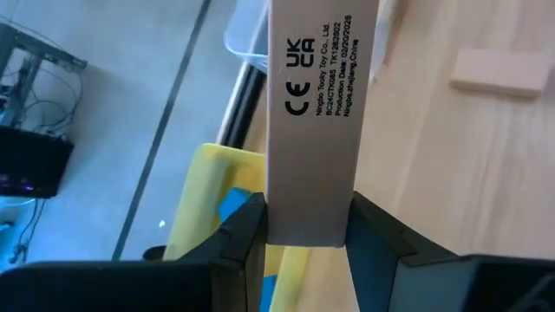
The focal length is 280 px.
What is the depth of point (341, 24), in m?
0.074
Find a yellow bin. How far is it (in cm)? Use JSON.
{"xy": [226, 168], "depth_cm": 32.1}
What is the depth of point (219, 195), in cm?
32.1
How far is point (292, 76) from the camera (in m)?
0.078
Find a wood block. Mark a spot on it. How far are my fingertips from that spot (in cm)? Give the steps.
Where the fingertips would meet: at (305, 207), depth ≈ 11.0 cm
Wood block: at (504, 73), depth ≈ 21.6 cm
Forward = object depth - fingertip depth = 21.6 - 11.0 = 10.6 cm
Right of the fingertips ≈ 16.5 cm
Down from the fingertips ≈ -8.5 cm
Total distance = √(forward² + right² + down²) = √(10.6² + 16.5² + (-8.5)²) = 21.4 cm
